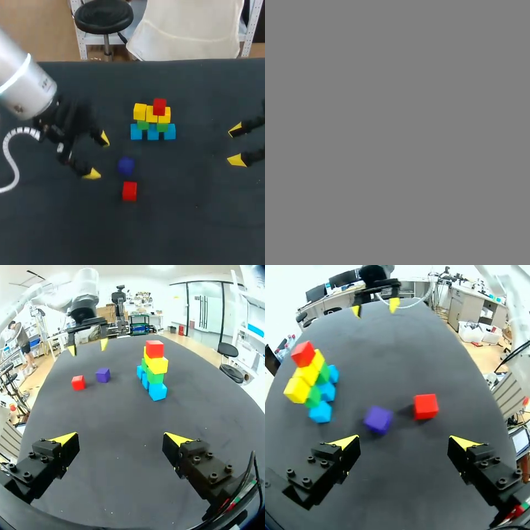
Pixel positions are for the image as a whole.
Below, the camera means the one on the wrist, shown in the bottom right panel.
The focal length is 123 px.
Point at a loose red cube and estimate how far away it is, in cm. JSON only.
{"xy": [426, 406], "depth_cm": 17.5}
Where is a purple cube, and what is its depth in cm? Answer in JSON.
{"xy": [378, 418], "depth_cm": 16.6}
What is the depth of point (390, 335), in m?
0.33
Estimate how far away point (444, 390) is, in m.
0.22
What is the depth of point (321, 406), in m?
0.18
